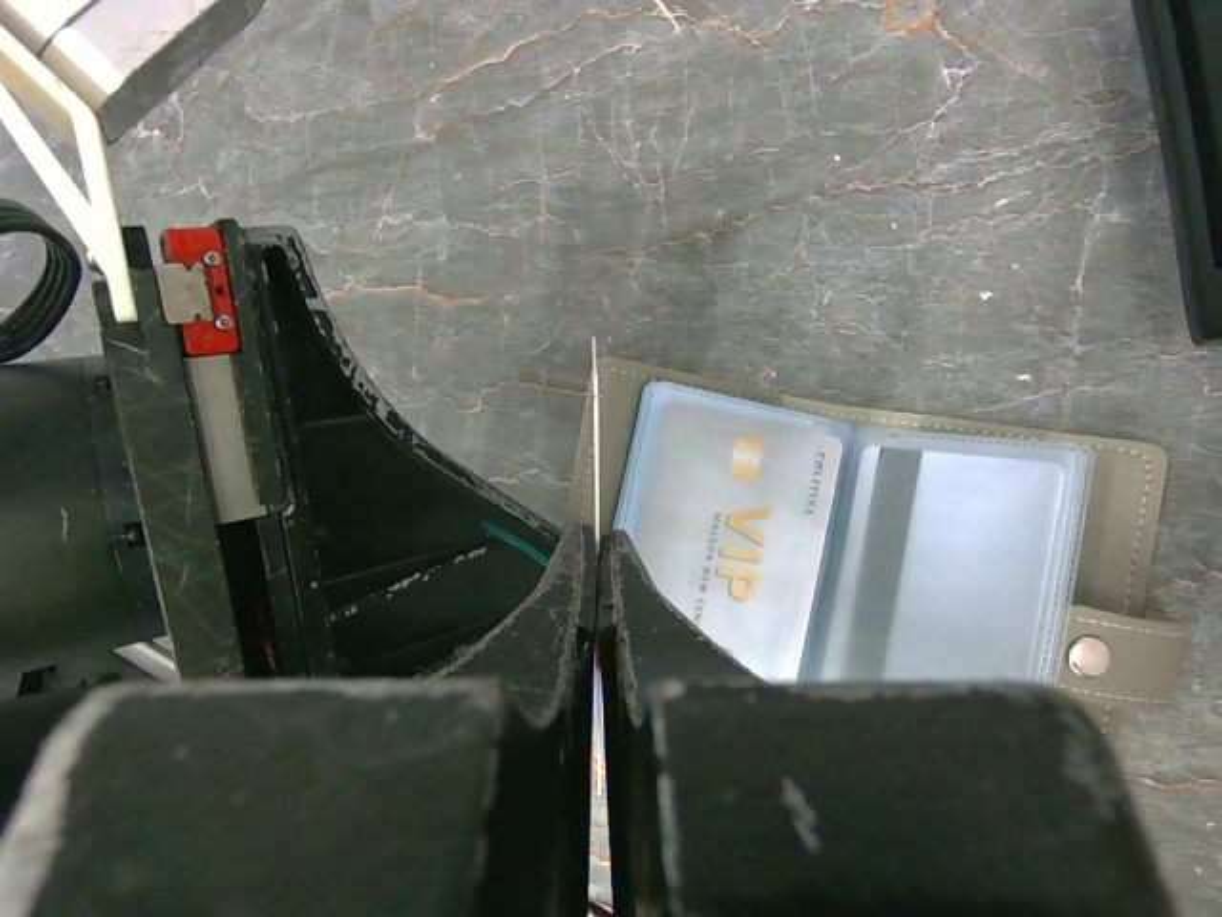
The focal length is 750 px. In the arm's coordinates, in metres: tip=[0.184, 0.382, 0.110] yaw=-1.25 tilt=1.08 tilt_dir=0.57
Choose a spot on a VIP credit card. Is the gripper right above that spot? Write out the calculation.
VIP credit card: at (728, 495)
Spot straight below the gripper: (694, 553)
Gap right in the picture ≈ 0.009 m
Gap up in the picture ≈ 0.016 m
Picture right, in the arm's axes = (cos(yaw), sin(yaw)) = (cos(-1.25), sin(-1.25)) = (0.315, -0.949)
Picture up, in the arm's axes = (-sin(yaw), cos(yaw)) = (0.949, 0.315)
Move = gap right × picture right + gap up × picture up = 0.009 × (0.315, -0.949) + 0.016 × (0.949, 0.315) = (0.018, -0.004) m
New position = tip + move = (0.184, 0.382) + (0.018, -0.004) = (0.202, 0.378) m
Length of the move = √(0.018² + (-0.004)²) = 0.018 m
Lined up (within 0.02 m)? 0.018 < 0.02, so yes
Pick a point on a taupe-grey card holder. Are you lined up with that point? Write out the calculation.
Taupe-grey card holder: at (1121, 658)
Spot straight below the gripper: (694, 553)
Gap right in the picture ≈ 0.102 m
Gap up in the picture ≈ -0.026 m
Picture right, in the arm's axes = (cos(yaw), sin(yaw)) = (cos(-1.25), sin(-1.25)) = (0.315, -0.949)
Picture up, in the arm's axes = (-sin(yaw), cos(yaw)) = (0.949, 0.315)
Move = gap right × picture right + gap up × picture up = 0.102 × (0.315, -0.949) + (-0.026) × (0.949, 0.315) = (0.007, -0.105) m
New position = tip + move = (0.184, 0.382) + (0.007, -0.105) = (0.191, 0.277) m
Length of the move = √(0.007² + (-0.105)²) = 0.105 m
Lined up (within 0.02 m)? 0.105 ≥ 0.02, so no
